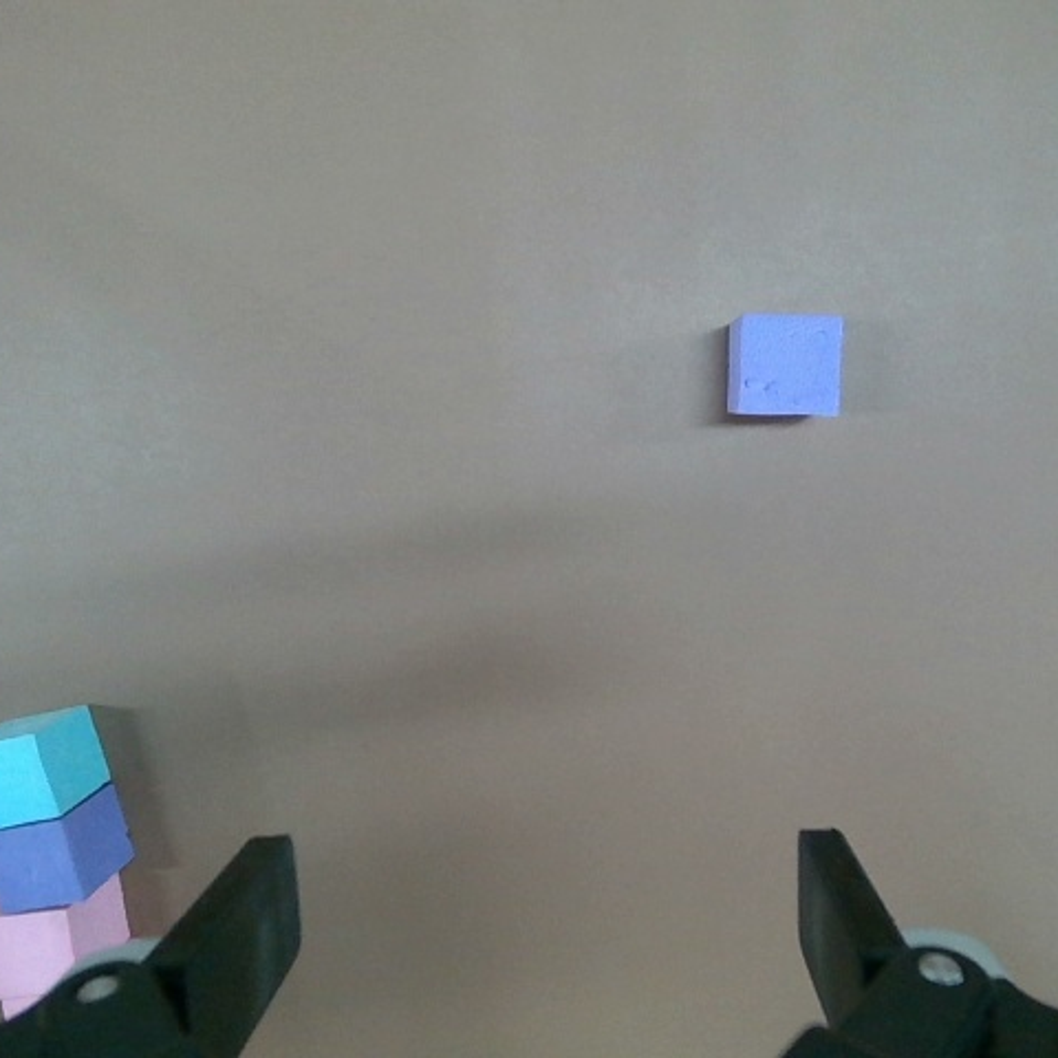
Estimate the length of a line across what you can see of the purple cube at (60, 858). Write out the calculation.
Real size ≈ 5.6 cm
Edge pixels: (45, 820), (77, 900)
Size in the image = √((77 − 45)² + (900 − 820)²) = 86 px
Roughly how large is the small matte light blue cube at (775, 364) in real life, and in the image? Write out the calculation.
Real size ≈ 6.4 cm
Edge pixels: (731, 363), (839, 367)
Size in the image = √((839 − 731)² + (367 − 363)²) = 108 px
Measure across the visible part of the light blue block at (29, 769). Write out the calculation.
Real size ≈ 6.8 cm
Edge pixels: (14, 722), (46, 818)
Size in the image = √((46 − 14)² + (818 − 722)²) = 101 px
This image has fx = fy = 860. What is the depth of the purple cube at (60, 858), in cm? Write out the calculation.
Distance from the camera = focal length × real size / size in the image = 860 × 5.6 / 86 = 56.0 cm
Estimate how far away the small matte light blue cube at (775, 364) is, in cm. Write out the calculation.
Distance from the camera = focal length × real size / size in the image = 860 × 6.4 / 108 = 51.0 cm
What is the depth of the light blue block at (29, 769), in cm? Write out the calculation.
Distance from the camera = focal length × real size / size in the image = 860 × 6.8 / 101 = 57.9 cm
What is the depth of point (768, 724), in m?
0.60
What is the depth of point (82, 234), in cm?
55.9
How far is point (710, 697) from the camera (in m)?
0.60
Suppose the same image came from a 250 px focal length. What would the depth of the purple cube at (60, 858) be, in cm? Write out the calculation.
Distance from the camera = focal length × real size / size in the image = 250 × 5.6 / 86 = 16.3 cm
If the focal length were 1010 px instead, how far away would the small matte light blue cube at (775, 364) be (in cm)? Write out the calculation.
Distance from the camera = focal length × real size / size in the image = 1010 × 6.4 / 108 = 59.9 cm
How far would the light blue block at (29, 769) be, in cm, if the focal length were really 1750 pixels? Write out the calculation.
Distance from the camera = focal length × real size / size in the image = 1750 × 6.8 / 101 = 117.8 cm
